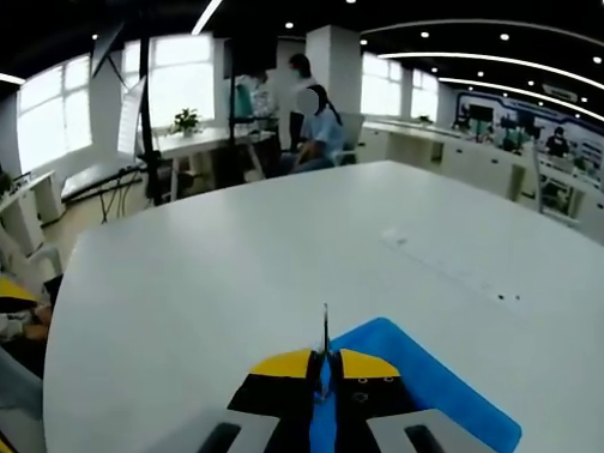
In the real scene, point [360, 219] and point [192, 374] are separated by 0.4 meters, point to point.
In the real scene, point [374, 48] and point [491, 55] are separated by 2.3 meters, point to point.
In the real scene, point [312, 37] and point [416, 102] are separated by 3.1 meters, point to point.
Relative to the camera, point [360, 219] sits at a depth of 0.5 meters.
The camera is separated from point [491, 55] by 2.6 meters.
Measured from the camera, point [312, 37] sits behind point [192, 374] by 3.0 meters.
Point [416, 102] lies at roughly 5.0 meters from the camera.
